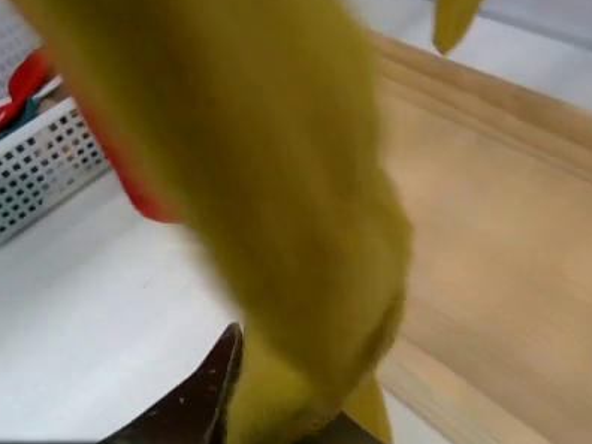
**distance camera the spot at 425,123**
about 51.5 centimeters

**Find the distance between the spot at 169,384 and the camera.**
about 39.4 centimeters

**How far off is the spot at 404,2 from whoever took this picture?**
about 66.2 centimeters

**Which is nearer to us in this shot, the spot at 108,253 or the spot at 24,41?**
the spot at 108,253

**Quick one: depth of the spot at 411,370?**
about 31.8 centimeters

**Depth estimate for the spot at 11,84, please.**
about 63.6 centimeters

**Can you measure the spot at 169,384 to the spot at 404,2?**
about 48.8 centimeters

